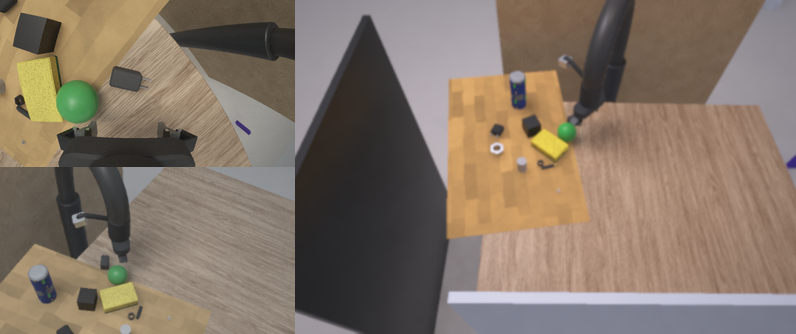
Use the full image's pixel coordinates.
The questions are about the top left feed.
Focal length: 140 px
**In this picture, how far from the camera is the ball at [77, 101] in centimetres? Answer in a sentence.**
The picture puts the ball at [77, 101] at a depth of 15.7 centimeters.

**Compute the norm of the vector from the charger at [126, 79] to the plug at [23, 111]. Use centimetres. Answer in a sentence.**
The charger at [126, 79] and the plug at [23, 111] sit about 21.0 centimeters from each other.

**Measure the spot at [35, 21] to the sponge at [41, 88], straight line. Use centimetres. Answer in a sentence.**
The 3D distance between the spot at [35, 21] and the sponge at [41, 88] comes to 9.7 centimeters.

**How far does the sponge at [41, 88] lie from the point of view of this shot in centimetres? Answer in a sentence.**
The estimated depth of the sponge at [41, 88] from the camera is 17.2 centimeters.

